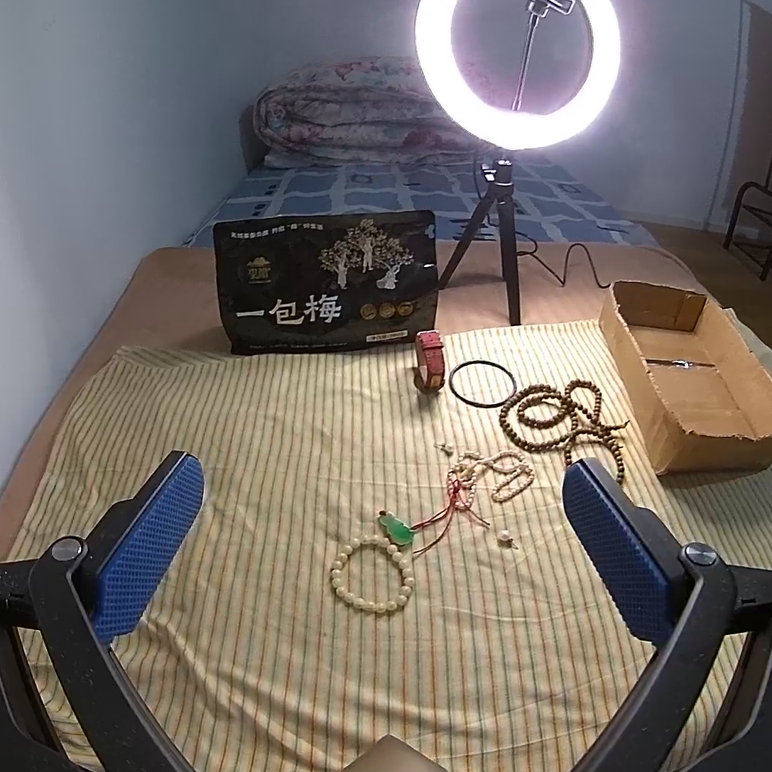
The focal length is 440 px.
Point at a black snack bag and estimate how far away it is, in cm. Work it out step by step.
Position in the image: (328, 284)
Edge pixels: (217, 287), (438, 278)
Size in pixels = √((438 − 217)² + (287 − 278)²) = 221 px
True size ≈ 23.4 cm
Depth = focal length × true size ÷ size in pixels = 440 × 23.4 ÷ 221 = 46.6 cm
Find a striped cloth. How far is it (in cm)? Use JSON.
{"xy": [271, 454], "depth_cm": 36.3}
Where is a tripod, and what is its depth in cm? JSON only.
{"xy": [509, 192], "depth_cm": 48.8}
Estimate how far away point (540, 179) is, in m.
1.162
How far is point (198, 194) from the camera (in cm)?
86.9
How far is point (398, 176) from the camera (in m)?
1.099
